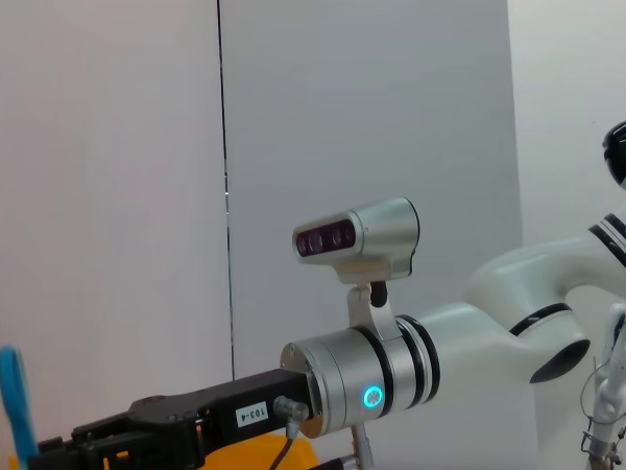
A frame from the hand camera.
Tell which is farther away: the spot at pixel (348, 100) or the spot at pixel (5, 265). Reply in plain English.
Of the spot at pixel (348, 100) and the spot at pixel (5, 265), the more distant from the viewpoint is the spot at pixel (348, 100).
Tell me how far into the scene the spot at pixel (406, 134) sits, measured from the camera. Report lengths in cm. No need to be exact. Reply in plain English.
The depth of the spot at pixel (406, 134) is 83 centimetres.
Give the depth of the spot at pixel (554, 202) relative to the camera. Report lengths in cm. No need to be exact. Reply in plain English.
The estimated depth of the spot at pixel (554, 202) from the camera is 221 centimetres.
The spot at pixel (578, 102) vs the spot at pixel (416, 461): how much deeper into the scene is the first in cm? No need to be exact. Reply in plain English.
Seen from the camera, the spot at pixel (578, 102) lies further off than the spot at pixel (416, 461) by about 143 centimetres.
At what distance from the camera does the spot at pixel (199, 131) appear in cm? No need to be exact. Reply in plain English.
Relative to the camera, the spot at pixel (199, 131) sits at a depth of 87 centimetres.
